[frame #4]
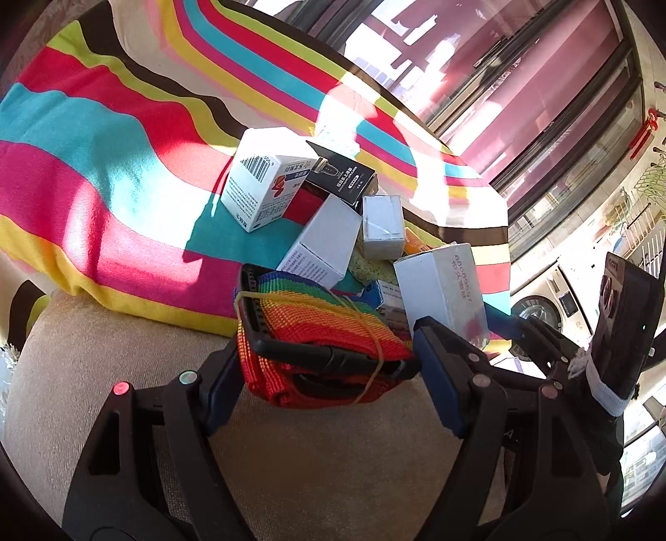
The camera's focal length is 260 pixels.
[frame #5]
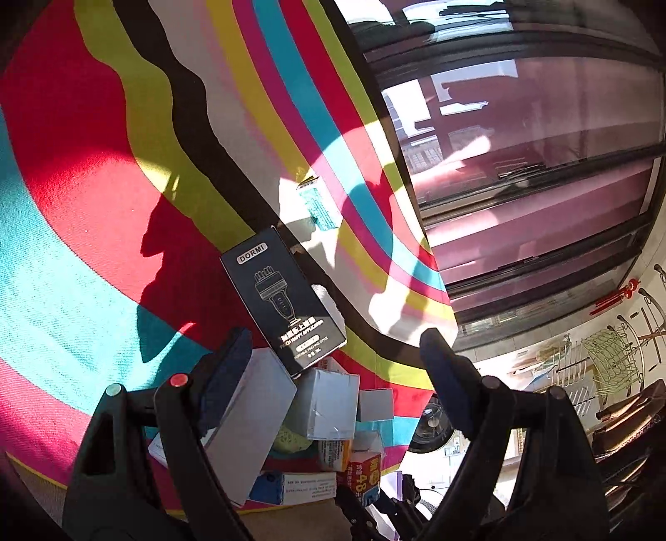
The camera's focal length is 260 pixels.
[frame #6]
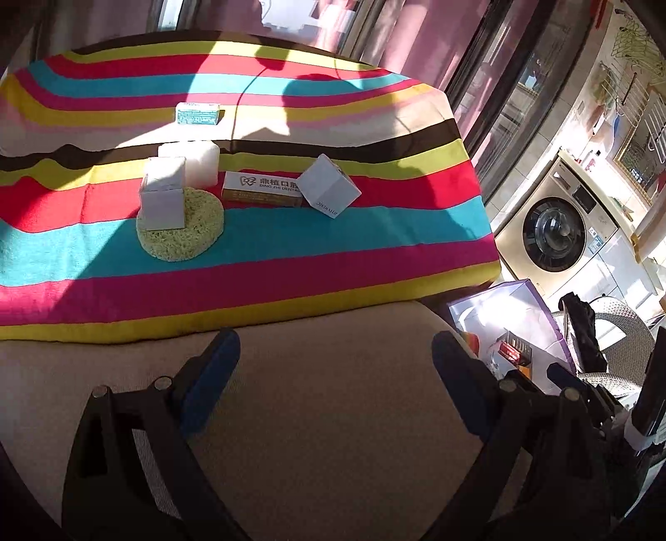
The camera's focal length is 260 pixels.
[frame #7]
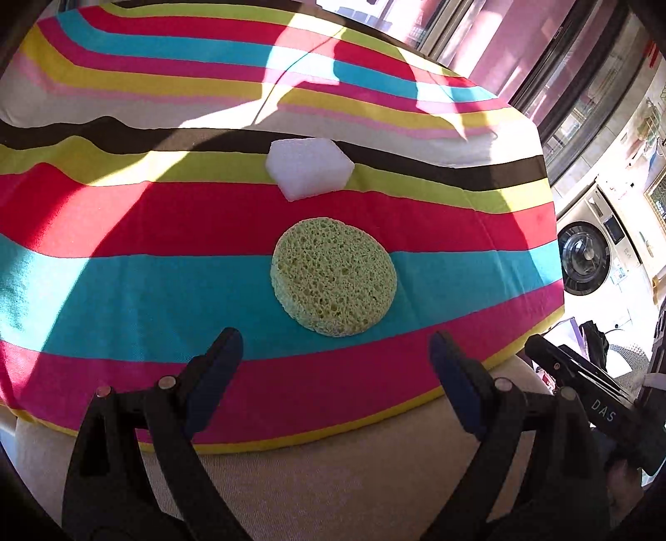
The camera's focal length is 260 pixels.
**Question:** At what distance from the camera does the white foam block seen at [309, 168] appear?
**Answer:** 0.176 m

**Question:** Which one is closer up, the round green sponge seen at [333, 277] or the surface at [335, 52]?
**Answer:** the round green sponge seen at [333, 277]

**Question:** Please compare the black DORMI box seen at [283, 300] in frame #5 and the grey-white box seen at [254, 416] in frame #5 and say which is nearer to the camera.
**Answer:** the grey-white box

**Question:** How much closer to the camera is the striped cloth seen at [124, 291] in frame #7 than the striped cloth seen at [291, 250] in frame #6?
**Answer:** 0.106 m

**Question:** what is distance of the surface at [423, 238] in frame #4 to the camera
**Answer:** 0.394 m

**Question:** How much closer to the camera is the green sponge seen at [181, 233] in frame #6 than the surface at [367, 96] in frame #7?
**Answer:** 0.180 m

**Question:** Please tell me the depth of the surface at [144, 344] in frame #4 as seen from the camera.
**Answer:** 0.092 m

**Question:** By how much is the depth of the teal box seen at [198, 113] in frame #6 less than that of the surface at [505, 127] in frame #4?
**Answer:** 0.526 m

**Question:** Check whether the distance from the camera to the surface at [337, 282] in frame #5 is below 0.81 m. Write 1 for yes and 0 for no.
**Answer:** 1

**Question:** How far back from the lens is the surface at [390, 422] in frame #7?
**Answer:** 0.119 m

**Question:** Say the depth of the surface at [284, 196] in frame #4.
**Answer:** 0.175 m

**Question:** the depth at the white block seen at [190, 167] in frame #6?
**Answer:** 0.192 m

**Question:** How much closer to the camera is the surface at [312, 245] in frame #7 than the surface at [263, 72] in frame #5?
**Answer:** 0.085 m

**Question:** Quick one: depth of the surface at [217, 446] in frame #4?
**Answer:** 0.082 m

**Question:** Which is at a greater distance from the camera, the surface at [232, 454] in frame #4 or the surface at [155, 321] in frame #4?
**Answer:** the surface at [155, 321] in frame #4

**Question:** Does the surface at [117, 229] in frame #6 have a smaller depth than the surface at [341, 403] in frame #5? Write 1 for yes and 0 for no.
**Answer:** 0

